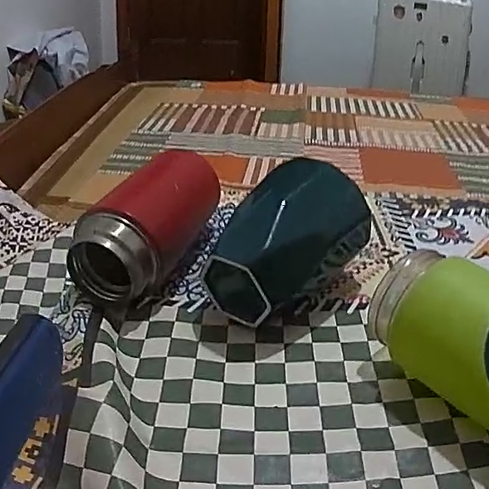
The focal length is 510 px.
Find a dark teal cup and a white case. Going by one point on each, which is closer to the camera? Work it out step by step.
Dark teal cup: at (295, 232), depth: about 25.7 cm
White case: at (423, 41), depth: about 180.3 cm
Depths: 25.7 < 180.3
Closer: dark teal cup
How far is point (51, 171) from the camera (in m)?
0.869
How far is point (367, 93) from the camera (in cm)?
141.5
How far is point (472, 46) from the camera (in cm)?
215.7
